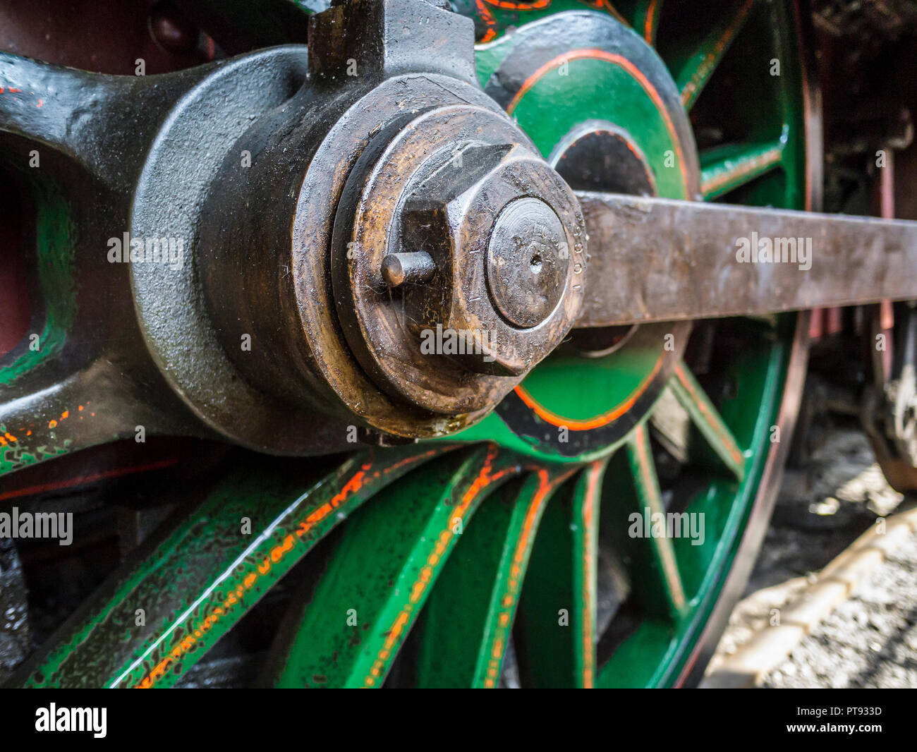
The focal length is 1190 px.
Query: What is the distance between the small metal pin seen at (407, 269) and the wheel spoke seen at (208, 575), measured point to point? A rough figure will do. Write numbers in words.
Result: Two hundred sixty-one millimetres.
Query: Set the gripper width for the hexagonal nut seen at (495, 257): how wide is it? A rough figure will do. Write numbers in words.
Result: One hundred seventeen millimetres.
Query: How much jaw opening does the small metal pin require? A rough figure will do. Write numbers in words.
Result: Fifteen millimetres.
